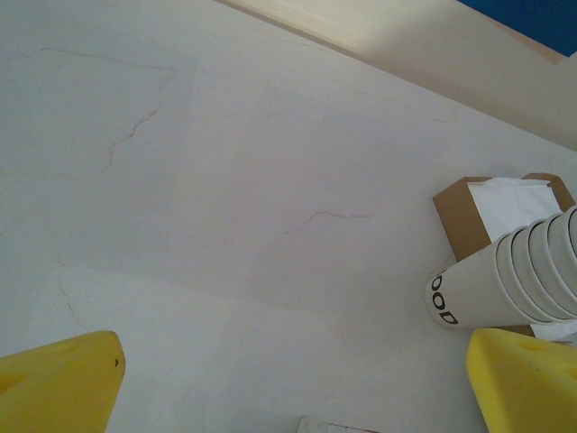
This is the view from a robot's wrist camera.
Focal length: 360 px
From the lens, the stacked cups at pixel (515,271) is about 30 cm away.
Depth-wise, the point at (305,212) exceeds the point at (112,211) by 8 cm.
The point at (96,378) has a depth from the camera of 8 cm.
